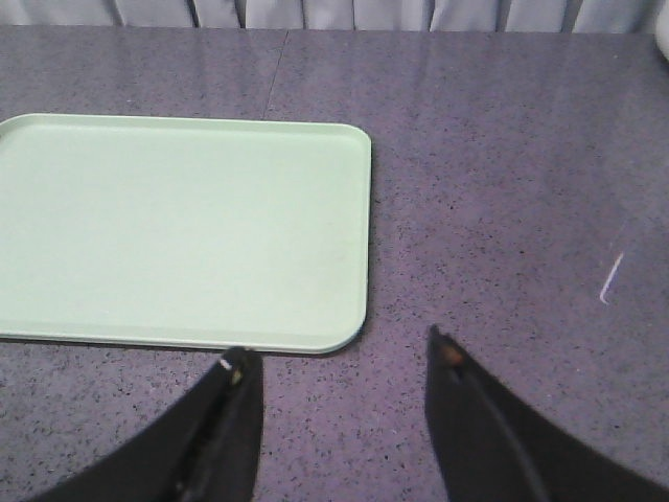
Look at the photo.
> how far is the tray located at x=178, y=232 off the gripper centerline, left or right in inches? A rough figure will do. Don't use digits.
left five inches
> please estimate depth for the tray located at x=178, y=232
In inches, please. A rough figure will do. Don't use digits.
sixteen inches
